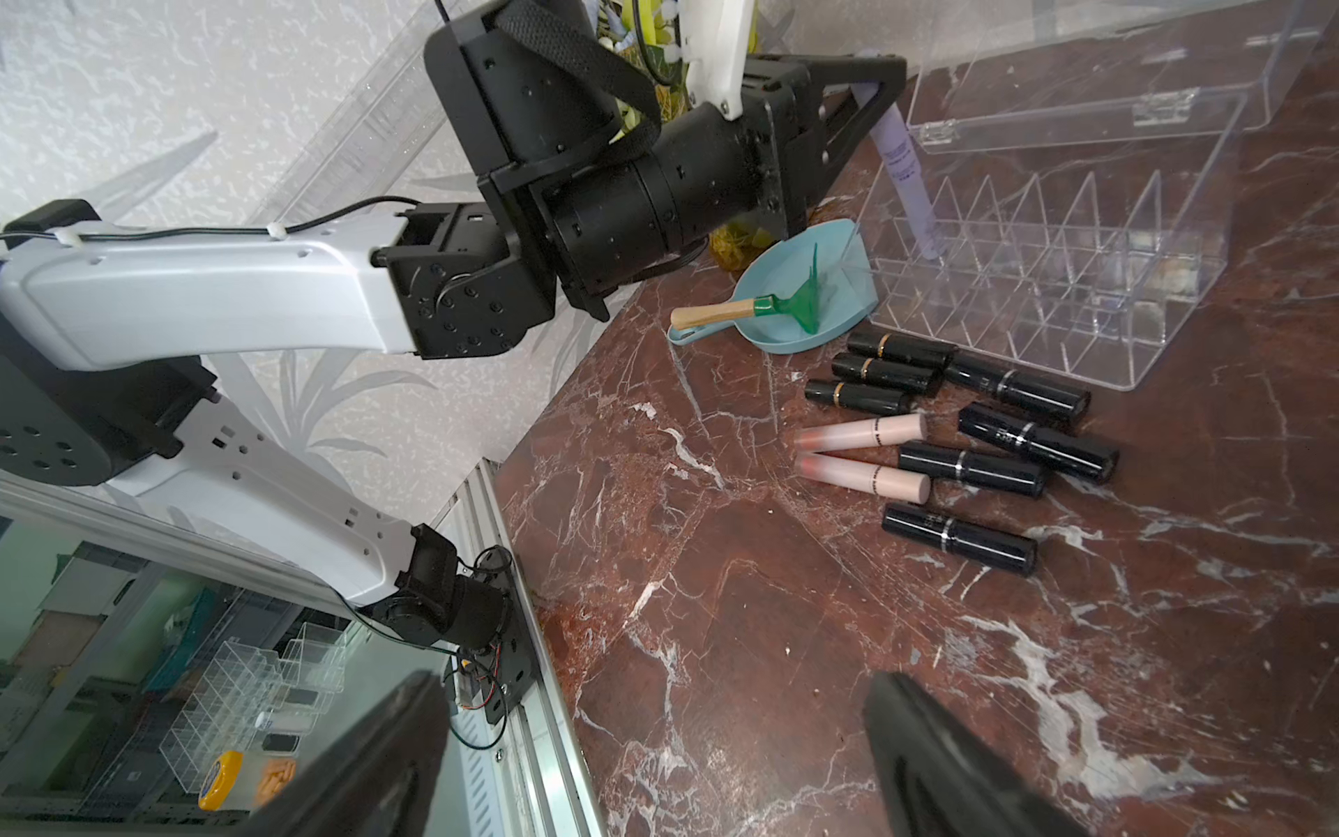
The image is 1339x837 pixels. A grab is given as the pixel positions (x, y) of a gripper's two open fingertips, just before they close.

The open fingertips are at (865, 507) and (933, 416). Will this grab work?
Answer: Yes

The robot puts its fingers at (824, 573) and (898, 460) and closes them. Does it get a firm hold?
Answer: No

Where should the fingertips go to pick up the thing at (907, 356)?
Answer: [[863, 513], [937, 411]]

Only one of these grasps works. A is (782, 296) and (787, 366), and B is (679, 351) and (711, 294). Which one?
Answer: A

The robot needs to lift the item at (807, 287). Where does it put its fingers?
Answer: [[757, 363], [782, 292]]

